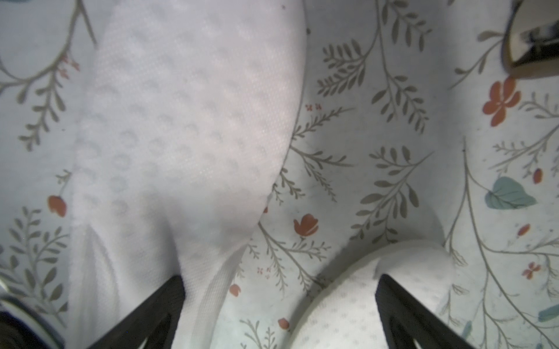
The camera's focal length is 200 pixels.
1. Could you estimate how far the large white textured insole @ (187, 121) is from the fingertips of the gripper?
8.0 centimetres.
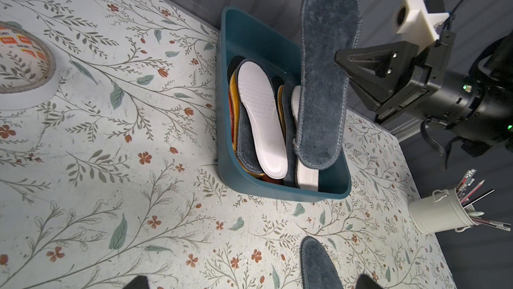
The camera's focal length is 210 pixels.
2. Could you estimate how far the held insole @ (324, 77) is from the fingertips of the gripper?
24.1 centimetres.
